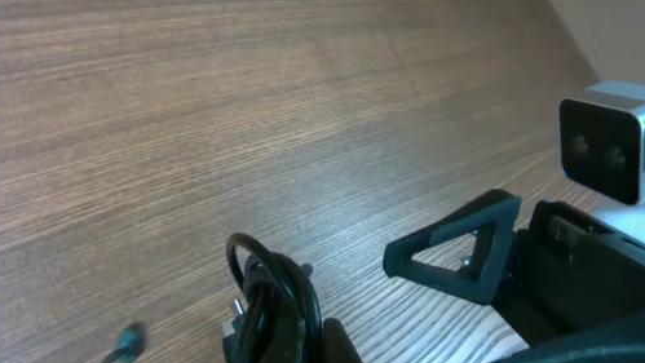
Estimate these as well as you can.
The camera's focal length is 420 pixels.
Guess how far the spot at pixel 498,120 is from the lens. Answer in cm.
53.6
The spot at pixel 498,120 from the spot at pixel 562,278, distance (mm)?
378
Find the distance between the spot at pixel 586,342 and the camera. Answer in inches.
5.2
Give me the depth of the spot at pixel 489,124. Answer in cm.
52.3
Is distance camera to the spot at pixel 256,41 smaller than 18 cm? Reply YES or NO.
NO
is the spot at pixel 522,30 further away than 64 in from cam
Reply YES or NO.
NO
